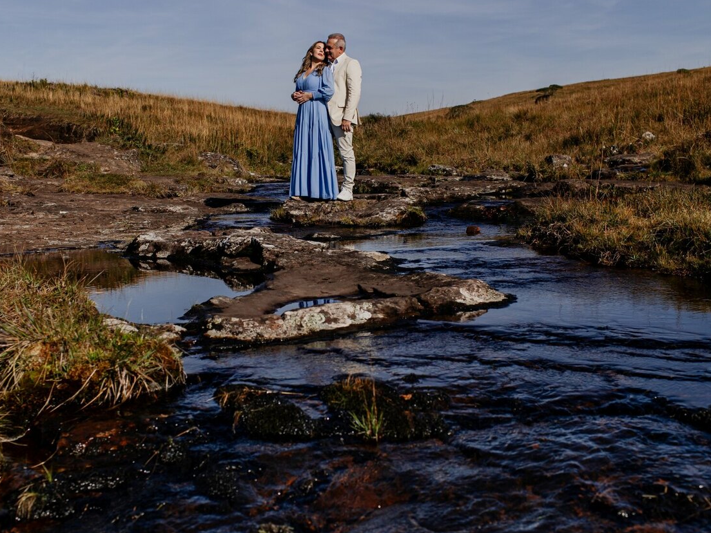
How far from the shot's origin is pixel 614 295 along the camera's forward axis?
20.2 feet

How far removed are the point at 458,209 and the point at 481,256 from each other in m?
4.40

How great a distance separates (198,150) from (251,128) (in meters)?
5.38

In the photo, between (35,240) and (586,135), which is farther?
(586,135)

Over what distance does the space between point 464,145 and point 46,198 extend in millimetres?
14644

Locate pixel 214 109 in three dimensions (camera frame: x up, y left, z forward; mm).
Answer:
(7923, 7115, 32361)

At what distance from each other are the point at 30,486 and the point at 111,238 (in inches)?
295

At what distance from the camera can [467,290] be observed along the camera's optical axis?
19.1 ft

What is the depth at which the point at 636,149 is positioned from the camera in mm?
17845

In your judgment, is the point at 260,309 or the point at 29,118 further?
the point at 29,118

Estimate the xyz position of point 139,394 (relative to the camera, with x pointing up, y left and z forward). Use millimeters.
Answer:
(-759, 1277, 3743)

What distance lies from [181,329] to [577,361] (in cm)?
287

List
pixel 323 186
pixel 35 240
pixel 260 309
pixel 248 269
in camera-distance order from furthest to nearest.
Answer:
pixel 323 186
pixel 35 240
pixel 248 269
pixel 260 309

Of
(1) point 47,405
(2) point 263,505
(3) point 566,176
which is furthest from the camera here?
(3) point 566,176

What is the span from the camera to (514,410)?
3537 mm

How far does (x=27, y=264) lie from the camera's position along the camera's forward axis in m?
7.46

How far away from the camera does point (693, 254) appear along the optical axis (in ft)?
23.8

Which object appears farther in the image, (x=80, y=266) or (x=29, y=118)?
(x=29, y=118)

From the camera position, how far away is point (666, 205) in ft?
29.9

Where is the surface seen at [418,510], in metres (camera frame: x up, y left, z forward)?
(-0.99, -0.25, 2.63)

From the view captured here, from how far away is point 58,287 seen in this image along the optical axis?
4855 millimetres

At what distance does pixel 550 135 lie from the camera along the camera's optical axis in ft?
71.1

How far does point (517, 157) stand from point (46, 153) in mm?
13674
